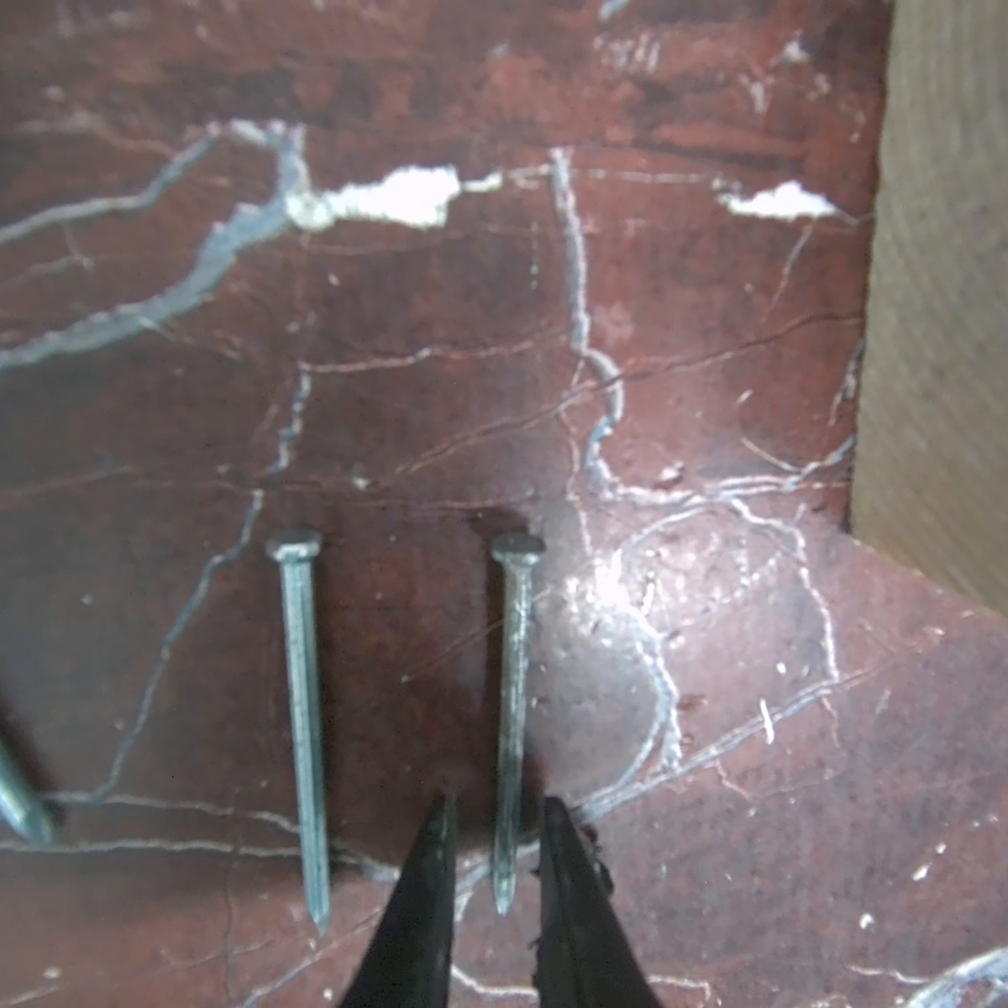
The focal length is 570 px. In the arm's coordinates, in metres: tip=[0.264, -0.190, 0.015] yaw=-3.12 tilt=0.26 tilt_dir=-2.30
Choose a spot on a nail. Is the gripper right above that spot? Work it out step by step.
Nail: pixel (513, 681)
Where the gripper would land: (494, 820)
Gap right in the image ~ 0.004 m
Gap up in the image ~ 0.025 m
Image right, in the arm's axes = (cos(yaw), sin(yaw)) = (cos(-3.12), sin(-3.12)) = (-1.000, -0.022)
Image up, in the arm's axes = (-sin(yaw), cos(yaw)) = (0.022, -1.000)
Move = gap right * image right + gap up * image up = 0.004 * (-1.000, -0.022) + 0.025 * (0.022, -1.000) = (-0.003, -0.025) m
New position = tip + move = (0.264, -0.190) + (-0.003, -0.025) = (0.261, -0.215) m
Distance to move = sqrt((-0.003)**2 + (-0.025)**2) = 0.025 m
Lined up (within 0.02 m)? 0.025 >= 0.02, so no
